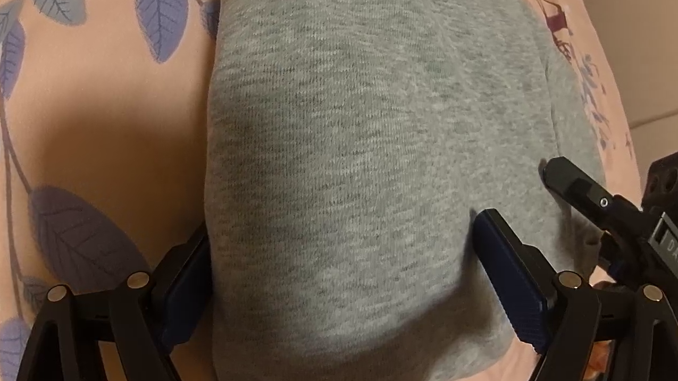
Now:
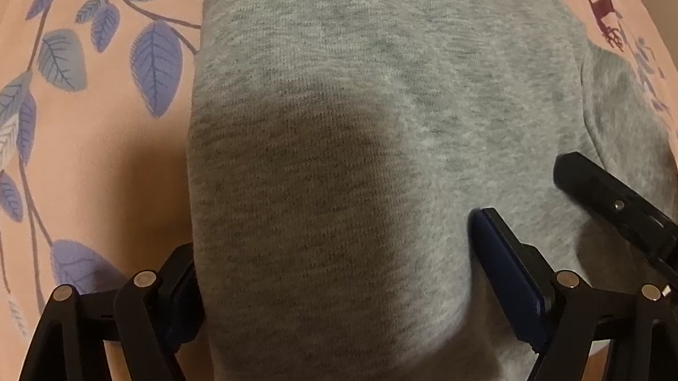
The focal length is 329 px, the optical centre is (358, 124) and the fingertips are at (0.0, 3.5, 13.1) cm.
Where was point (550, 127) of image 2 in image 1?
[526, 108]
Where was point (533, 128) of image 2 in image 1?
[514, 105]
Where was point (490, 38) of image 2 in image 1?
[478, 25]
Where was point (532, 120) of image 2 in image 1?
[513, 98]
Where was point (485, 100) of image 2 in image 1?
[476, 75]
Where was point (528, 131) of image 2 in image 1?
[510, 107]
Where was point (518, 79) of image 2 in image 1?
[499, 63]
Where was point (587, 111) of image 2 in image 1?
[552, 105]
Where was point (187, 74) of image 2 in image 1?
[192, 24]
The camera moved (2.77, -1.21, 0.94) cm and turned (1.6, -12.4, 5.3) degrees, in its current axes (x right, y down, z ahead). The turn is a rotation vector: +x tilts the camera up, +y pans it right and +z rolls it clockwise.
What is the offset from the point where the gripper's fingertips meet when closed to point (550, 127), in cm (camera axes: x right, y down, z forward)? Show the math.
In image 1: (526, 108)
Lens distortion: too large to triangulate
Depth by eye: about 13.2 cm
Right of the camera: about 8.8 cm
Down from the camera: about 0.1 cm
Offset = (right, down, depth) - fingertips = (8.8, 0.1, 13.2) - (0.0, 3.5, 13.1) = (8.8, -3.4, 0.1) cm
Is that point where the fingertips would close? no
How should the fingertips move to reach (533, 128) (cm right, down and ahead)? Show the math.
In image 1: (514, 105)
Lens distortion: too large to triangulate
Depth by eye: about 12.6 cm
Right of the camera: about 7.5 cm
Down from the camera: about 0.2 cm
Offset = (right, down, depth) - fingertips = (7.5, 0.2, 12.6) - (0.0, 3.5, 13.1) = (7.5, -3.3, -0.5) cm
Is that point where the fingertips would close? no
